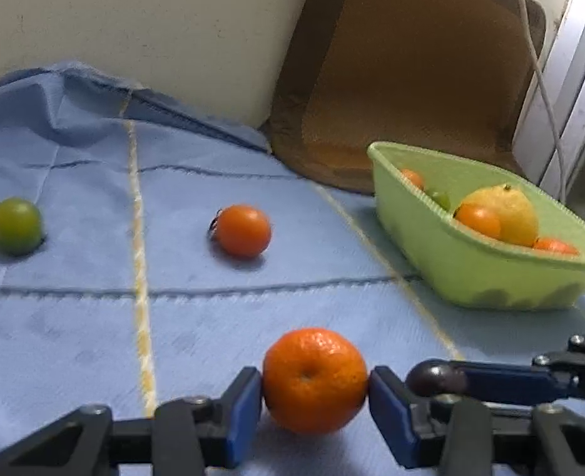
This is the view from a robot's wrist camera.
I want the depth gap: how far behind the spot at 65,369 is the spot at 283,220 in cm? -> about 16 cm
I want to know how far the spot at 246,125 is from the camera. Use cm. -> about 51 cm
closer one? the spot at 140,214 / the spot at 552,468 -> the spot at 552,468
Quick one: depth of the spot at 482,275 in cm? -> about 26 cm
Depth of the spot at 184,0 from the viewer in cm? -> about 41 cm
